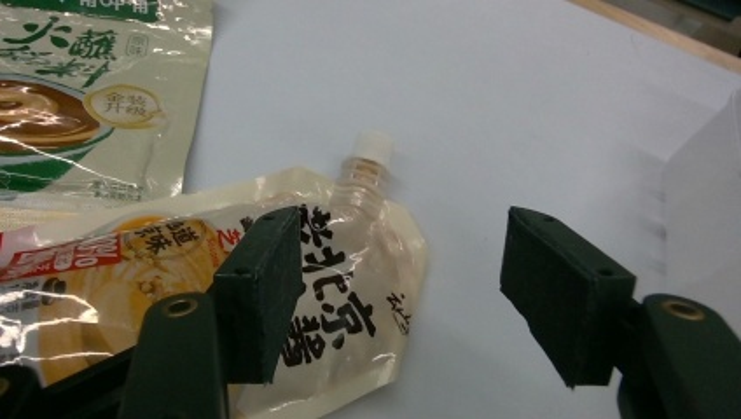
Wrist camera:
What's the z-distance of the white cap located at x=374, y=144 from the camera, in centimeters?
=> 19.0
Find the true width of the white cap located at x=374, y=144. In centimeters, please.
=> 1.8
